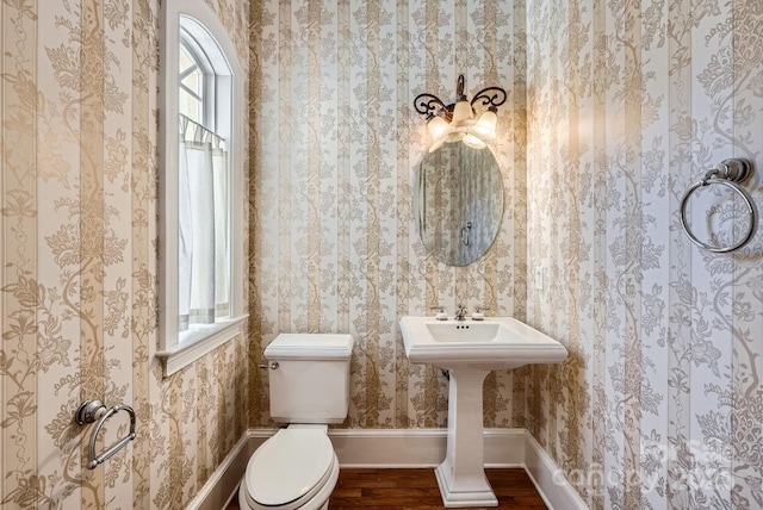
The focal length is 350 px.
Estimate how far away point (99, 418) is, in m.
0.870
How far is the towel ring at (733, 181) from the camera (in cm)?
77.1
